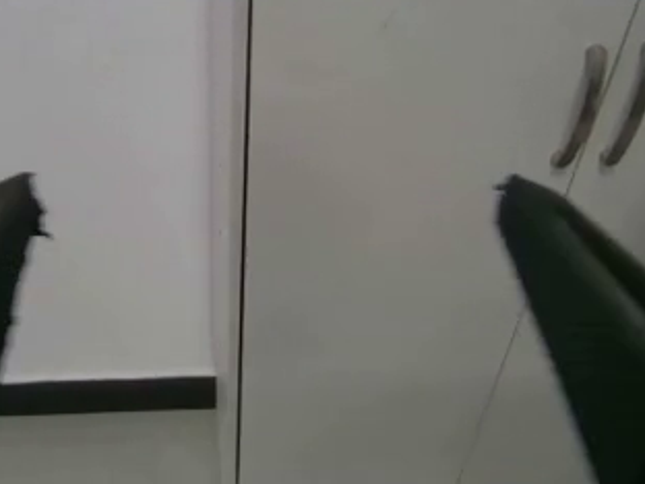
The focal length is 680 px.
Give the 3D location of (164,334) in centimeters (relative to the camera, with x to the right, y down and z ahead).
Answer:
(-24.6, 14.1, 101.2)

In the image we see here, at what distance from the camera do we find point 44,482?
98.7cm

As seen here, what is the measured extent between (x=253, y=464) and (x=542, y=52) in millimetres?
532

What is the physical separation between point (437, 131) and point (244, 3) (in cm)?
18.6

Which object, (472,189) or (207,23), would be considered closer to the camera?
(472,189)

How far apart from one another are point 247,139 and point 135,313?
21.88 inches

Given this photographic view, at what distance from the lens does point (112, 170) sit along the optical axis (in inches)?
32.51

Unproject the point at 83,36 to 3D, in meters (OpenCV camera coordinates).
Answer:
(-0.272, -0.235, 0.724)

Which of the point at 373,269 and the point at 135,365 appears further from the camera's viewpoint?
the point at 135,365

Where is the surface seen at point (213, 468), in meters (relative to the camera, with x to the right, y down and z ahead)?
(-0.174, 0.354, 1.047)

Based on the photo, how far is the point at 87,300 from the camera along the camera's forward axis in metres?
0.944

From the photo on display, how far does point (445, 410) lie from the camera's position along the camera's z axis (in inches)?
30.87

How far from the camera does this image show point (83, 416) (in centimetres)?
106.1

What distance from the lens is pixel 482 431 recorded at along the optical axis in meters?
0.823

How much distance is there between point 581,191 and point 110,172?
1.763 ft

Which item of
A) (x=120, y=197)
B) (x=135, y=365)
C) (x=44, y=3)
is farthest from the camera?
(x=135, y=365)

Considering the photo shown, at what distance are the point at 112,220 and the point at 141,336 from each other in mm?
221

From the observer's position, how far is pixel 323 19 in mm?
456

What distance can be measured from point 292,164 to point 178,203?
390mm

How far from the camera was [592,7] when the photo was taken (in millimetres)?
503

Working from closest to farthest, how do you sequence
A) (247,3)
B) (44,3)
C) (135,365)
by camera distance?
(247,3), (44,3), (135,365)

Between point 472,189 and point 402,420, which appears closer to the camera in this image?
point 472,189

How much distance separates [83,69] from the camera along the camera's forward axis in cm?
74.5
